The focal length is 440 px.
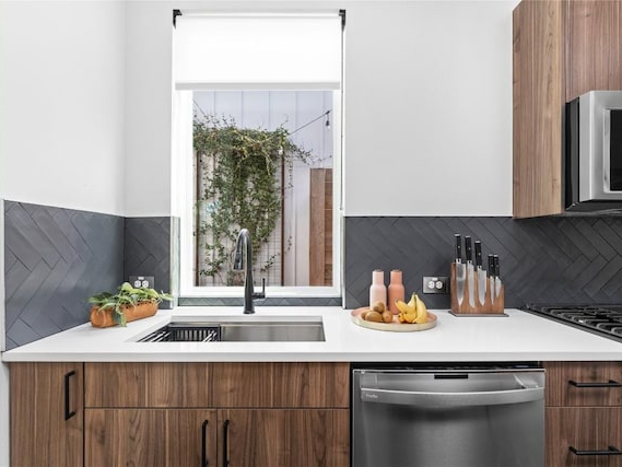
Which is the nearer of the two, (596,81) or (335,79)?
(596,81)

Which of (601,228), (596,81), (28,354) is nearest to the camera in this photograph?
(28,354)

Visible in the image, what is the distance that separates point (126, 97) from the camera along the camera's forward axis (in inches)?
86.3

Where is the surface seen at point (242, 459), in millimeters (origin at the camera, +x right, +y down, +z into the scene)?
(-221, 724, 1404)

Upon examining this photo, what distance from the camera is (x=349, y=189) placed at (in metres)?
2.21

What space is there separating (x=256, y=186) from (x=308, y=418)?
132 centimetres

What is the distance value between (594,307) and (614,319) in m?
0.33

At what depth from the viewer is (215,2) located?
2.18m

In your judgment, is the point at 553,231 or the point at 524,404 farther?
the point at 553,231

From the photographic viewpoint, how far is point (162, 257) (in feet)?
7.23

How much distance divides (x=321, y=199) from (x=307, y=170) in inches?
7.0

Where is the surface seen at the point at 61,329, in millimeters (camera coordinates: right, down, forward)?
(-932, 360, 1629)

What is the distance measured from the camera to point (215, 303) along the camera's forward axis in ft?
7.39

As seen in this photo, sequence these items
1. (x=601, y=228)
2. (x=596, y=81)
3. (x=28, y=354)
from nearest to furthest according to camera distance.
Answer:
(x=28, y=354), (x=596, y=81), (x=601, y=228)

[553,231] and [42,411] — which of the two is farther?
[553,231]

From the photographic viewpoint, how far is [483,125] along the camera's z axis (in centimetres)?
220

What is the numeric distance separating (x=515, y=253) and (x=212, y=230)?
1.56 m

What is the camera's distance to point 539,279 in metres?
2.21

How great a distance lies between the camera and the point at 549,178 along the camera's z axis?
1861 mm

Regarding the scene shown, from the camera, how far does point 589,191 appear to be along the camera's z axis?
5.50 ft

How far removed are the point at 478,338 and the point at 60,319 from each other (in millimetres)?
1534

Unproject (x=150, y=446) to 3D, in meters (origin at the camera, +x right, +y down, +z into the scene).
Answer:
(-0.51, 0.68, 1.39)

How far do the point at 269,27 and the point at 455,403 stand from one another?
191 centimetres
